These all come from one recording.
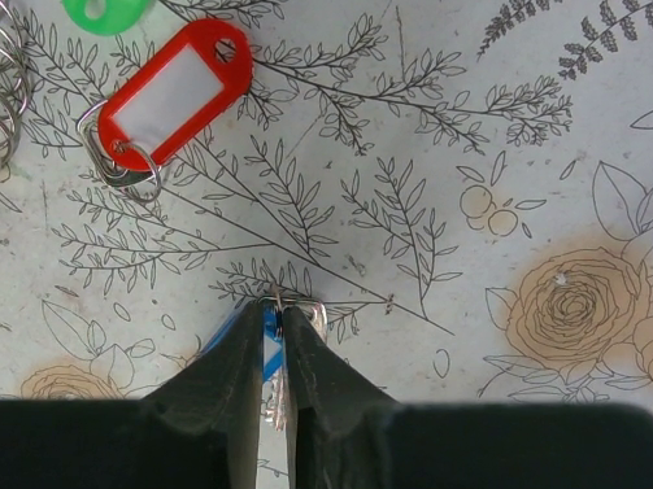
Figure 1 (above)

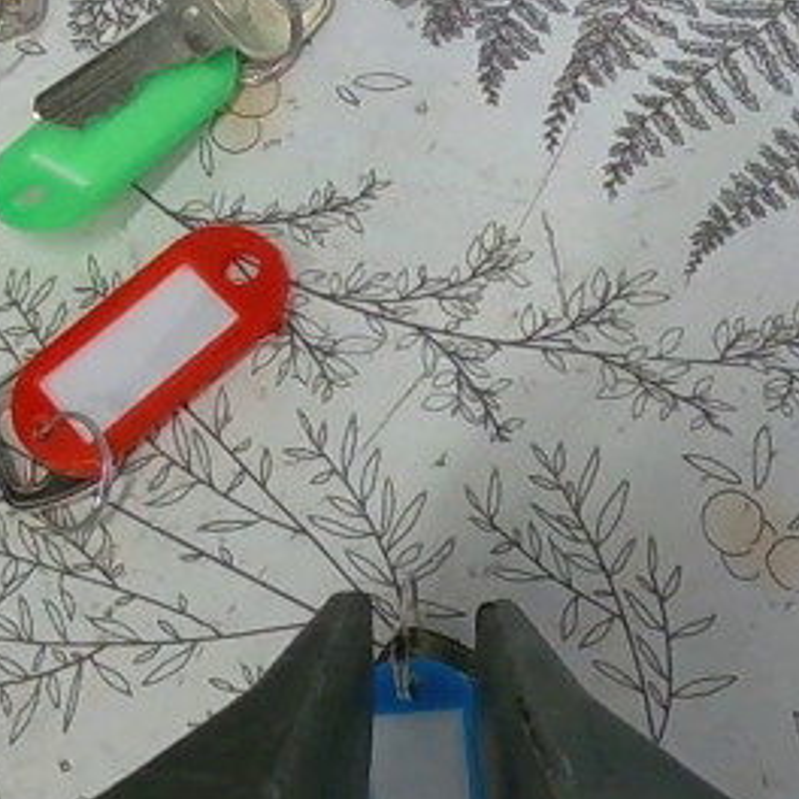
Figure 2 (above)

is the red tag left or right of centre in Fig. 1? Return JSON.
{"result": "left"}
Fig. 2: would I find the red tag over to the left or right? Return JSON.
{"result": "left"}
